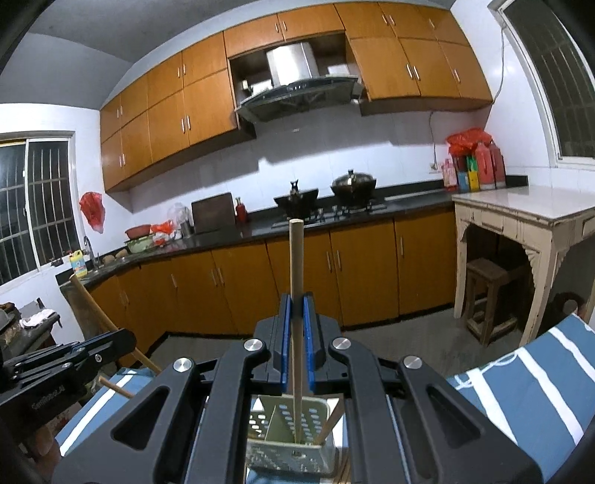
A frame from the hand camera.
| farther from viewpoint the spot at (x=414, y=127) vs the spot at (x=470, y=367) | The spot at (x=414, y=127). |
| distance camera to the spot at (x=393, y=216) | 1.22 meters. |
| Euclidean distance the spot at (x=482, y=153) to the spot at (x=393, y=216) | 0.95 meters. |
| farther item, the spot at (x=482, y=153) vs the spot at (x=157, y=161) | The spot at (x=157, y=161). |
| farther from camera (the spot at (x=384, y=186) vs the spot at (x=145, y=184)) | The spot at (x=145, y=184). |
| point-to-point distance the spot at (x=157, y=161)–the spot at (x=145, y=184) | 0.68 meters. |
